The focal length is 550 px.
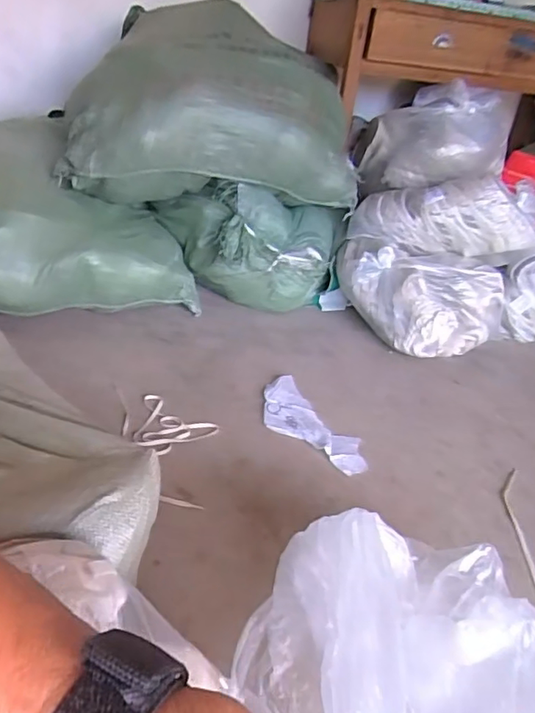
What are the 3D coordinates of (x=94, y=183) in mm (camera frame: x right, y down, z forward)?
(-429, -429, 1354)

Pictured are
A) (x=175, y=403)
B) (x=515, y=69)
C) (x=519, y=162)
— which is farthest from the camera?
(x=519, y=162)

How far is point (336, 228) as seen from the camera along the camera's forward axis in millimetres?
1595

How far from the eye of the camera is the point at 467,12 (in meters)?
1.583

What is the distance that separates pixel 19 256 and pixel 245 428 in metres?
0.640

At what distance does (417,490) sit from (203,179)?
0.925 metres

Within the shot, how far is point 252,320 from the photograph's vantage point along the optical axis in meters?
1.487

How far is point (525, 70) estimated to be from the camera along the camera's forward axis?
1.735m

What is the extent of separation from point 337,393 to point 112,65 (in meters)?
0.999

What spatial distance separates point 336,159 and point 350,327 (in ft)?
1.474

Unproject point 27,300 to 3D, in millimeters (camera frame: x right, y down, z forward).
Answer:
(-545, -128, 1241)

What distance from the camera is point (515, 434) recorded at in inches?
46.25

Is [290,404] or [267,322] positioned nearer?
[290,404]

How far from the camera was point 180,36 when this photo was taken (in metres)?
1.488

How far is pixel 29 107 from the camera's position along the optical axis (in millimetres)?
2038

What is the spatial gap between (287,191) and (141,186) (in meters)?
0.384

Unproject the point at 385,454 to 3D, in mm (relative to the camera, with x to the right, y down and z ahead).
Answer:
(228, 190, 1057)

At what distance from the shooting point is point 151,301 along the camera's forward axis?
4.567ft

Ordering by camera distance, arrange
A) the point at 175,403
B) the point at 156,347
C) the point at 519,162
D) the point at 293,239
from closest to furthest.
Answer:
the point at 175,403, the point at 156,347, the point at 293,239, the point at 519,162

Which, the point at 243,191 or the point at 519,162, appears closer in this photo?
the point at 243,191

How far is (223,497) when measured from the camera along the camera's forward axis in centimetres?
91.4

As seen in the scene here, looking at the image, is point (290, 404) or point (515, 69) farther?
point (515, 69)

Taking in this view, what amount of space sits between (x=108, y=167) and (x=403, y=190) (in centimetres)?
81.6
